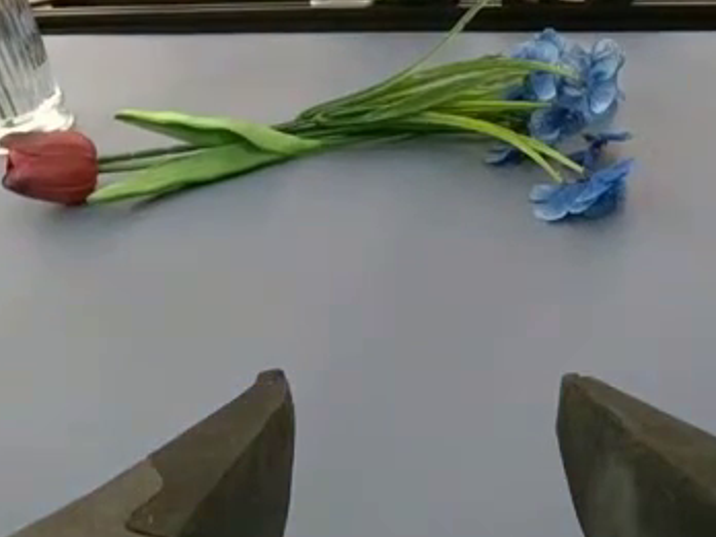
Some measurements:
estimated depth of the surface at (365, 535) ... 7.1 in
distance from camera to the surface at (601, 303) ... 9.8 in
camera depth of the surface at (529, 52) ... 13.1 in
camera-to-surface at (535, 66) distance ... 12.7 in
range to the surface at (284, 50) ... 19.7 in
